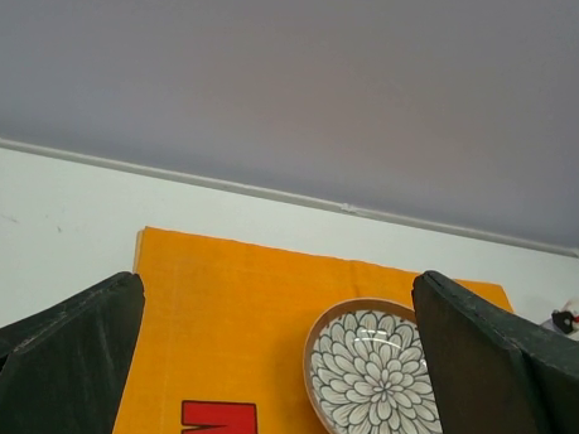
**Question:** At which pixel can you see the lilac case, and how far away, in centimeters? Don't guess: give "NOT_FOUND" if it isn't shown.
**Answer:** NOT_FOUND

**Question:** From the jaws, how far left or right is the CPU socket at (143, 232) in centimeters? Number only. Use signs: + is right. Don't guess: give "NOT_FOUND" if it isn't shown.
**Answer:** NOT_FOUND

